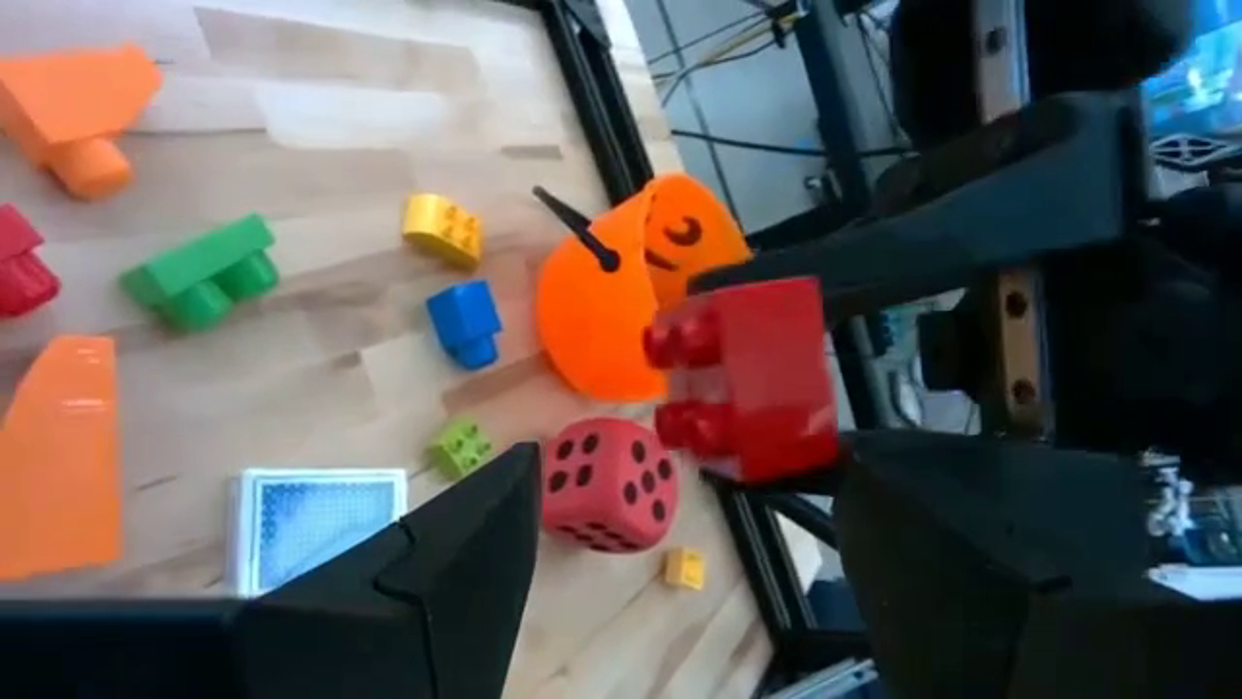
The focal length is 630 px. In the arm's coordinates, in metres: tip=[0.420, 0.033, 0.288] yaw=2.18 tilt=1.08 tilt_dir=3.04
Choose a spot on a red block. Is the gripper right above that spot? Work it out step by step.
Red block: at (748, 414)
Going straight down, the gripper lands at: (684, 465)
Offset right in the picture ≈ -0.002 m
Offset up in the picture ≈ 0.006 m
Picture right, in the arm's axes = (cos(yaw), sin(yaw)) = (cos(2.18), sin(2.18)) = (-0.572, 0.820)
Picture up, in the arm's axes = (-sin(yaw), cos(yaw)) = (-0.820, -0.572)
Move = offset right · picture right + offset up · picture up = -0.002 · (-0.572, 0.820) + 0.006 · (-0.820, -0.572) = (-0.004, -0.005) m
Goal = tip + move = (0.420, 0.033) + (-0.004, -0.005) = (0.416, 0.028) m
Distance to move = √((-0.004)² + (-0.005)²) = 0.006 m
Lined up (within 0.02 m)? 0.006 < 0.02, so yes
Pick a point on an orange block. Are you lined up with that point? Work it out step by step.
Orange block: at (74, 94)
Going straight down, the gripper lands at: (684, 465)
Offset right in the picture ≈ -0.081 m
Offset up in the picture ≈ 0.191 m
Picture right, in the arm's axes = (cos(yaw), sin(yaw)) = (cos(2.18), sin(2.18)) = (-0.572, 0.820)
Picture up, in the arm's axes = (-sin(yaw), cos(yaw)) = (-0.820, -0.572)
Move = offset right · picture right + offset up · picture up = -0.081 · (-0.572, 0.820) + 0.191 · (-0.820, -0.572) = (-0.110, -0.176) m
Goal = tip + move = (0.420, 0.033) + (-0.110, -0.176) = (0.310, -0.143) m
Distance to move = √((-0.110)² + (-0.176)²) = 0.208 m
Lined up (within 0.02 m)? 0.208 ≥ 0.02, so no
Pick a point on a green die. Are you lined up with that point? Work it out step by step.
Green die: at (458, 453)
Going straight down, the gripper lands at: (684, 465)
Offset right in the picture ≈ 0.153 m (as if seen from straight overhead; perspective puts the point's pixel left of the landing spot)
Offset up in the picture ≈ 0.072 m
Picture right, in the arm's axes = (cos(yaw), sin(yaw)) = (cos(2.18), sin(2.18)) = (-0.572, 0.820)
Picture up, in the arm's axes = (-sin(yaw), cos(yaw)) = (-0.820, -0.572)
Move = offset right · picture right + offset up · picture up = 0.153 · (-0.572, 0.820) + 0.072 · (-0.820, -0.572) = (-0.147, 0.084) m
Goal = tip + move = (0.420, 0.033) + (-0.147, 0.084) = (0.273, 0.117) m
Distance to move = √((-0.147)² + 0.084²) = 0.169 m
Lined up (within 0.02 m)? 0.169 ≥ 0.02, so no
